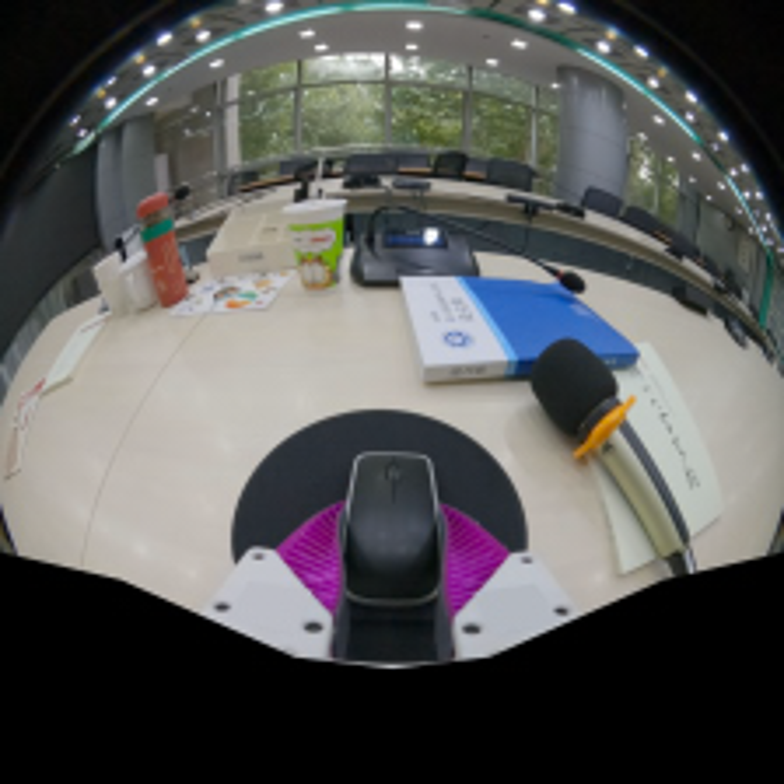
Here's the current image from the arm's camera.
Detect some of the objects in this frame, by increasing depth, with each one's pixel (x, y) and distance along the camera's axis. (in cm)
1. black conference microphone: [575, 390]; 21.4 cm
2. black round mouse pad: [309, 474]; 22.2 cm
3. blue and white book: [467, 327]; 32.7 cm
4. green and white cup: [316, 229]; 35.9 cm
5. black conference microphone: [572, 281]; 38.8 cm
6. red bottle: [173, 260]; 40.7 cm
7. colorful sticker sheet: [250, 292]; 45.4 cm
8. beige box: [253, 239]; 50.2 cm
9. black office chair: [600, 201]; 218.7 cm
10. black office chair: [358, 162]; 222.5 cm
11. black office chair: [446, 166]; 226.8 cm
12. black office chair: [502, 173]; 229.1 cm

